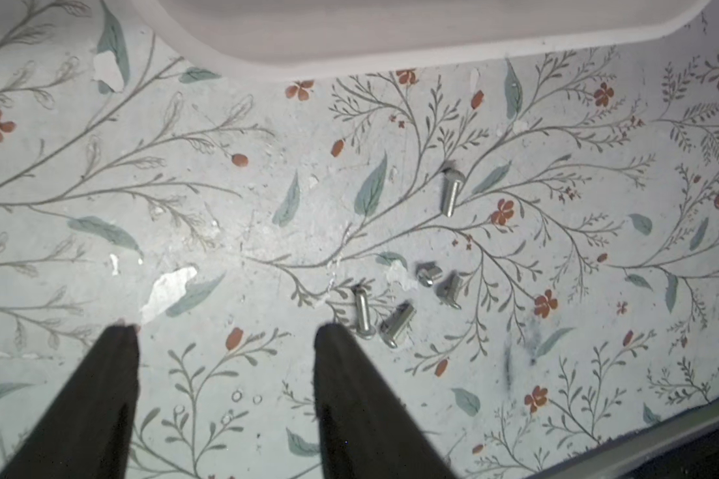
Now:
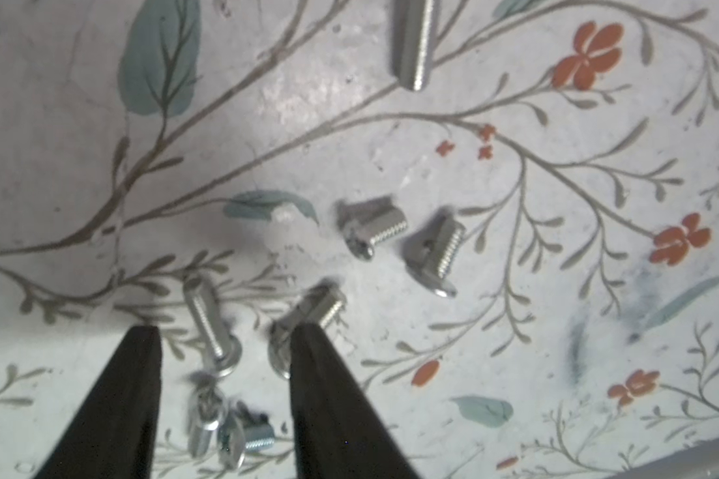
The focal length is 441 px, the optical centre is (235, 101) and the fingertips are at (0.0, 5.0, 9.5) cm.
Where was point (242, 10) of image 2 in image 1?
[397, 181]
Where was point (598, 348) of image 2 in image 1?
[517, 366]
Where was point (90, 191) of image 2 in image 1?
[333, 243]
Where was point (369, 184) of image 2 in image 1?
[427, 255]
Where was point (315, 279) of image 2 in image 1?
[402, 300]
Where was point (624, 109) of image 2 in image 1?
[517, 235]
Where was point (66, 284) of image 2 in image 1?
[312, 286]
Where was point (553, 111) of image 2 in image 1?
[492, 232]
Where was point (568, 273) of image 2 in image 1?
[501, 314]
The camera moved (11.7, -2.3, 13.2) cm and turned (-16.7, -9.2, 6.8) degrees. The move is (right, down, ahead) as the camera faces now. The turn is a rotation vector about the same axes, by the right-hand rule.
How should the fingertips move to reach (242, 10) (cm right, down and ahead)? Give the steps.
In image 1: (397, 181)
Lens distortion: small
Without the rotation = (397, 181) rotated by (16.7, 9.2, -6.8) degrees = (484, 27)
Disparity in x = 484 − 242 = 242 px
Pixels from centre = 484 − 235 = 249 px
Depth = (focal length × move right − pixels from centre × move ahead) ÷ disparity = (441 × 11.7 − 249 × 13.2) ÷ 242 = (5159.7 − 3286.8) ÷ 242 = 1872.9 ÷ 242 = 7.7 cm
Right of the camera = (x − centre x) × depth ÷ focal length = (242 − 235) × 7.7 ÷ 441 = 0.1 cm
Down from the camera = (y − centre y) × depth ÷ focal length = (10 − 101) × 7.7 ÷ 441 = -1.6 cm
From the fingertips = (right, down, depth) − fingertips = (0.1, -1.6, 7.7) − (0.0, 5.0, 9.5) = (0.1, -6.6, -1.8) cm
Between the fingers? no
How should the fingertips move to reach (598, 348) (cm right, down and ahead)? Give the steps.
In image 1: (517, 366)
Lens distortion: small, but non-square pixels can throw off triangulation
Estimated depth ≈ 13.8 cm
Right of the camera ≈ 11.5 cm
Down from the camera ≈ 7.3 cm
From the fingertips = (right, down, depth) − fingertips = (11.5, 7.3, 13.8) − (0.0, 5.0, 9.5) = (11.5, 2.3, 4.3) cm
Between the fingers? no
